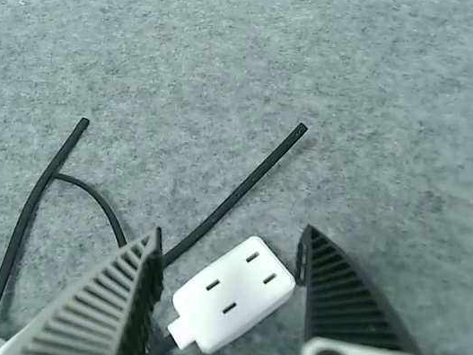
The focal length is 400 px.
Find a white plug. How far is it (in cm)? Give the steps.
Pixel: (245, 285)
Endpoints: (173, 337), (278, 260)
Size in the image = √((278 − 173)² + (337 − 260)²) = 130 px
True size ≈ 5.7 cm
Depth = focal length × true size ÷ size in the image = 400 × 5.7 ÷ 130 = 17.5 cm
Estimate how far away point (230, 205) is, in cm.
21.2
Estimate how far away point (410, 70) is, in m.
0.26
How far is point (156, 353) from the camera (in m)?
0.17
